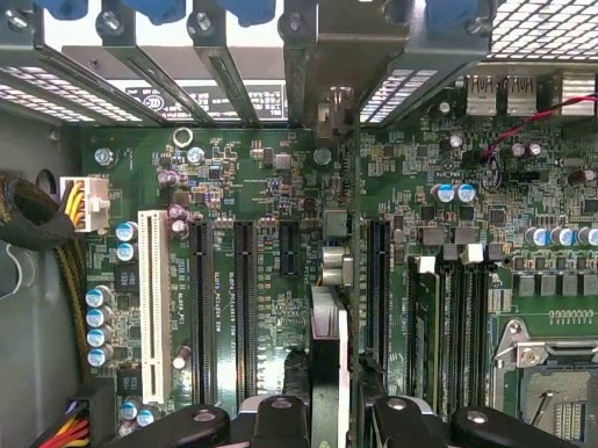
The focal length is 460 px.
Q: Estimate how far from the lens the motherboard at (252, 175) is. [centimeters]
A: I'd say 21.2 cm.
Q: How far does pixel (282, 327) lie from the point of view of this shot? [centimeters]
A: 21.5 cm.
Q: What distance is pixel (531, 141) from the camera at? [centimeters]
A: It's about 21.1 cm away.
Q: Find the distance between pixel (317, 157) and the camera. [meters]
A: Approximately 0.211 m.
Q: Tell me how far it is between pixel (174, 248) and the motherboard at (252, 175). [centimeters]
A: Best guess: 4.9 cm.
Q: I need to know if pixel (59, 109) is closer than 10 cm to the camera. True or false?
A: False
